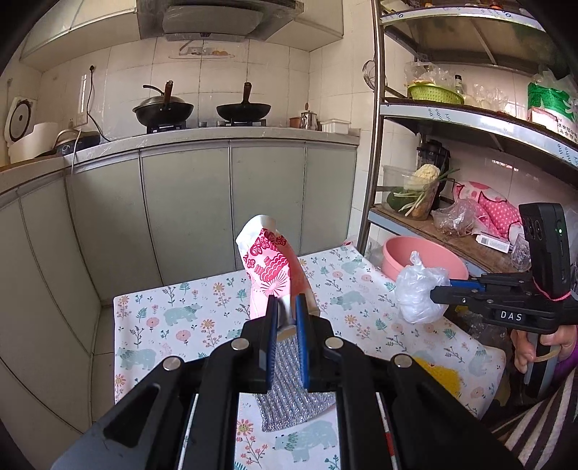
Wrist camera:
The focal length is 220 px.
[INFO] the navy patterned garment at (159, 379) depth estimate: Can't see any navy patterned garment.
